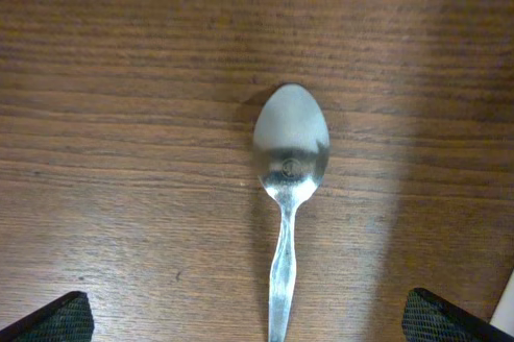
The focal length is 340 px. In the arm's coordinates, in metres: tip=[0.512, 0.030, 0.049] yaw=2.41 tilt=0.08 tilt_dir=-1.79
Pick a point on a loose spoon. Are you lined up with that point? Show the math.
Loose spoon: at (283, 240)
Where the gripper would land: (253, 217)
Offset right in the image: about 0.013 m
Offset up in the image: about -0.007 m
Image right, in the arm's axes = (cos(yaw), sin(yaw)) = (cos(2.41), sin(2.41)) = (-0.744, 0.668)
Image up, in the arm's axes = (-sin(yaw), cos(yaw)) = (-0.668, -0.744)
Move = offset right * image right + offset up * image up = 0.013 * (-0.744, 0.668) + (-0.007) * (-0.668, -0.744) = (-0.005, 0.014) m
Goal = tip + move = (0.512, 0.030) + (-0.005, 0.014) = (0.507, 0.044) m
Distance to move = sqrt((-0.005)^2 + 0.014^2) = 0.015 m
Lined up (within 0.02 m)? 0.015 < 0.02, so yes
